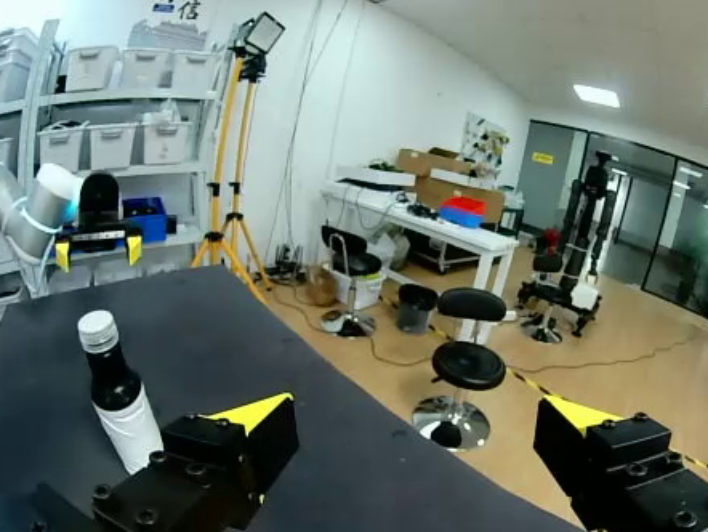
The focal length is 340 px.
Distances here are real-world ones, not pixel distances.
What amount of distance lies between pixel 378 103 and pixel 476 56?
1519mm

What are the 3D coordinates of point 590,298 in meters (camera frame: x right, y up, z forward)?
(1.962, -0.259, 2.321)

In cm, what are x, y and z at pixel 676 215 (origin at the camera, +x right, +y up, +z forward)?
(434.5, 80.7, 301.6)

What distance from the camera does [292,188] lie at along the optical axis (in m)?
2.697

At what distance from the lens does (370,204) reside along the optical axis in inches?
87.35

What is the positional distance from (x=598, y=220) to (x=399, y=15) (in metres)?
2.689

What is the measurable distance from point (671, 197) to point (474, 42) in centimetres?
342.4

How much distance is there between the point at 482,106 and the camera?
12.433 feet

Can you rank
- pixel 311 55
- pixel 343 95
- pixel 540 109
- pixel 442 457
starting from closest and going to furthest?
pixel 442 457 → pixel 311 55 → pixel 343 95 → pixel 540 109

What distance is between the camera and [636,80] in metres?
2.074

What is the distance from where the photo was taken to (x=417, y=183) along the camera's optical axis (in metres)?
3.190

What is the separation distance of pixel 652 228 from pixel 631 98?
1.976 meters

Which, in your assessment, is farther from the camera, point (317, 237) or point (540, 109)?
point (540, 109)

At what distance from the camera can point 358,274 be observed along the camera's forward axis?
6.557 feet

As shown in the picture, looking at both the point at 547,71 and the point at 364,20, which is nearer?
the point at 364,20

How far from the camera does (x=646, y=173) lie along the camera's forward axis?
10.893ft

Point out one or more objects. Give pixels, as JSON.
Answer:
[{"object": "bottle", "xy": [116, 396]}]

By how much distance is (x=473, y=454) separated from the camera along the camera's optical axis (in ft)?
4.018
